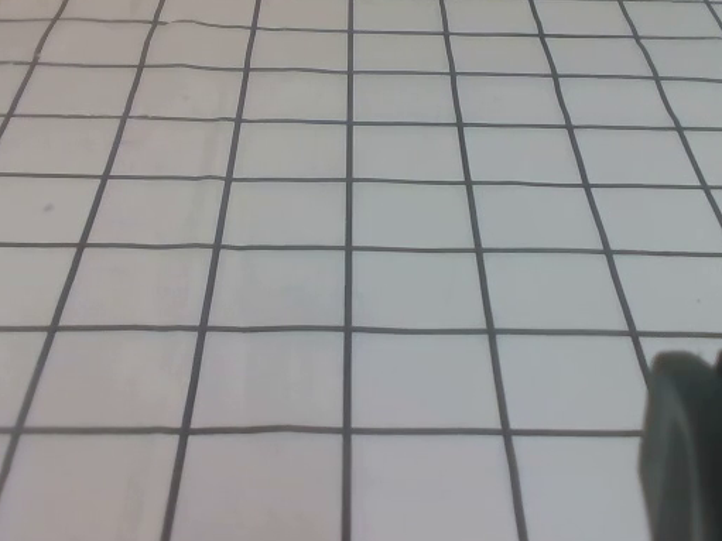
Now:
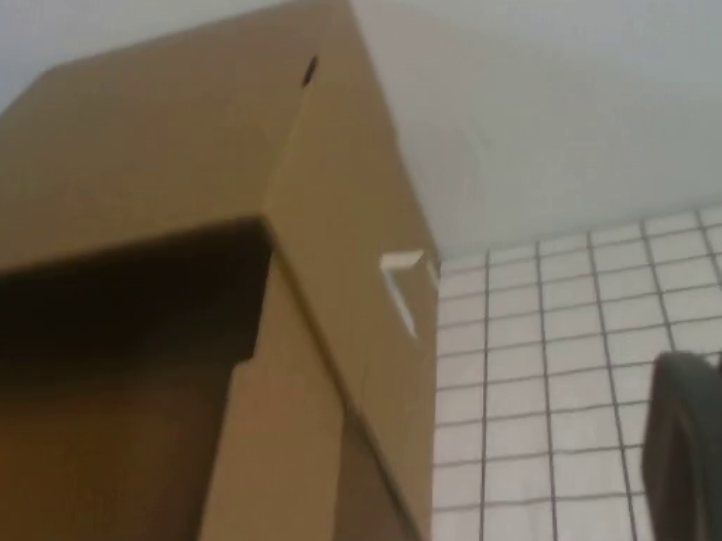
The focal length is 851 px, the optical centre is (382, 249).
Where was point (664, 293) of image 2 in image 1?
out of view
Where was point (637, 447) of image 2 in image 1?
out of view
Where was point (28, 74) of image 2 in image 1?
out of view
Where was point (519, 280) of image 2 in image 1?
out of view
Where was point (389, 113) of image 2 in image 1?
out of view
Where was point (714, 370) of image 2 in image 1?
on the gripper
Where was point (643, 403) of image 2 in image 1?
out of view
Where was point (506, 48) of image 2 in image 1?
out of view
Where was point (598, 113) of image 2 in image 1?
out of view
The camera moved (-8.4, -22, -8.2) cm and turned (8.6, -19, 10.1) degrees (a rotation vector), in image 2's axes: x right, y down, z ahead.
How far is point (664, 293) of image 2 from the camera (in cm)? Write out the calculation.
Same point in image 1: out of view, so can't triangulate
Depth by eye ~ 68.0 cm
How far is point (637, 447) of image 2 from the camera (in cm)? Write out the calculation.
Same point in image 1: out of view, so can't triangulate
Depth by eye ~ 56.6 cm
